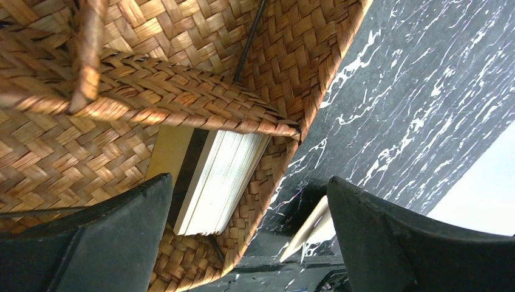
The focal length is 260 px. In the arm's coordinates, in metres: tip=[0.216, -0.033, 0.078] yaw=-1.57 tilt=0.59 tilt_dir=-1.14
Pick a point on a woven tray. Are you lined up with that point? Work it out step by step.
Woven tray: pixel (118, 67)
Going straight down, the gripper lands at: (241, 171)
Gap right in the image ≈ -0.046 m
Gap up in the image ≈ 0.063 m
Image right, in the arm's axes = (cos(yaw), sin(yaw)) = (cos(-1.57), sin(-1.57)) = (0.001, -1.000)
Image up, in the arm's axes = (-sin(yaw), cos(yaw)) = (1.000, 0.001)
Move = gap right · image right + gap up · image up = -0.046 · (0.001, -1.000) + 0.063 · (1.000, 0.001) = (0.063, 0.046) m
Target = tip + move = (0.216, -0.033) + (0.063, 0.046) = (0.279, 0.013) m
Length of the move = √(0.063² + 0.046²) = 0.078 m
Lined up (within 0.02 m)? 0.078 ≥ 0.02, so no
